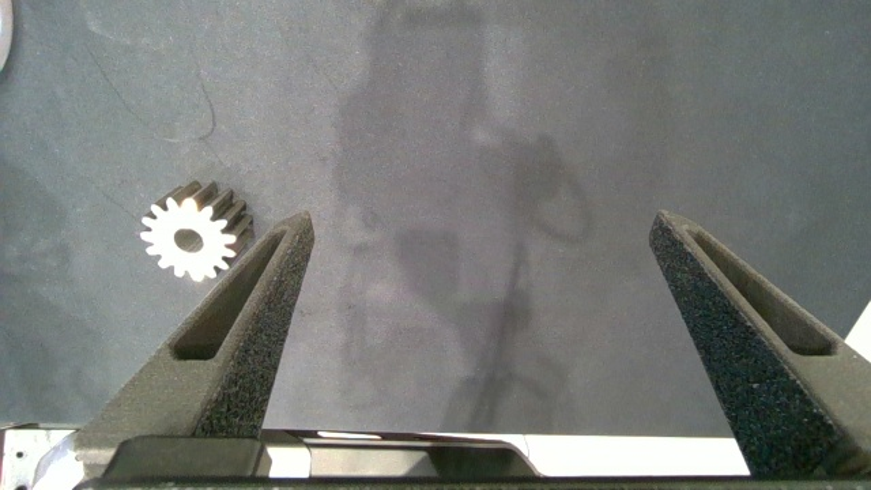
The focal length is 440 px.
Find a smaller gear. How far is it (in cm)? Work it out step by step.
Location: (198, 222)
Edges: (165, 267), (227, 190)
Apparent size = √((227 - 165)² + (267 - 190)²) = 99 px
Physical size ≈ 5.5 cm
Depth = focal length × physical size / apparent size = 440 × 5.5 / 99 = 24.4 cm
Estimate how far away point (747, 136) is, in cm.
26.0
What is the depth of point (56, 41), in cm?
22.1
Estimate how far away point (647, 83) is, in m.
0.244
